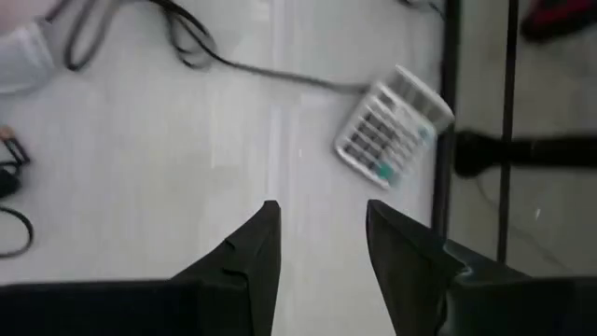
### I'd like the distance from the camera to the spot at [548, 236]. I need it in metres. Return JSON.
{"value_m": 1.579}

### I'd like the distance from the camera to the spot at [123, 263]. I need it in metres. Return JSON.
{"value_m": 0.339}

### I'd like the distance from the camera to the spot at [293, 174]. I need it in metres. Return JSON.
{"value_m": 0.408}

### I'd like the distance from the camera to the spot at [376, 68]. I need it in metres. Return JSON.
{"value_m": 0.447}

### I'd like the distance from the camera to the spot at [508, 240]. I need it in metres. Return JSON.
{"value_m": 1.496}

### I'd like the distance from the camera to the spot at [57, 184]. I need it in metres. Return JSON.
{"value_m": 0.321}

